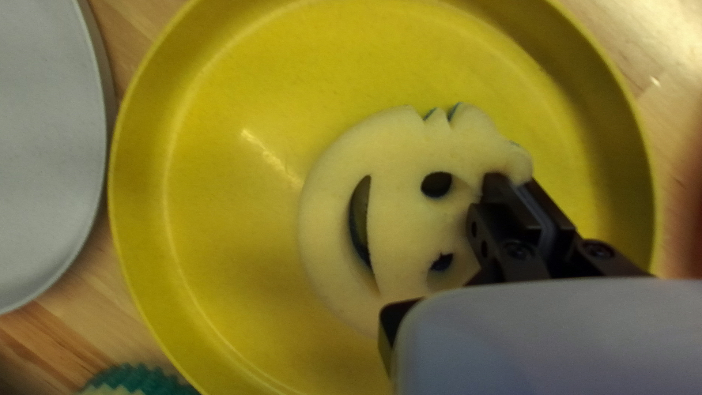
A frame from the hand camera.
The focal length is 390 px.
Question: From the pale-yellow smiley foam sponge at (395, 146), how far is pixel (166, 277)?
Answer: 146 millimeters.

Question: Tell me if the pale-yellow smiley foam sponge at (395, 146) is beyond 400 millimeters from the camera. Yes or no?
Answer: No.

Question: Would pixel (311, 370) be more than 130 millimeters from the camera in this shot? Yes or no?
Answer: Yes.

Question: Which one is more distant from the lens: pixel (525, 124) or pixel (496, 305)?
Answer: Pixel (525, 124).

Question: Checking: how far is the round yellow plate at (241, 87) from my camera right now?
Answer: 190 millimeters.

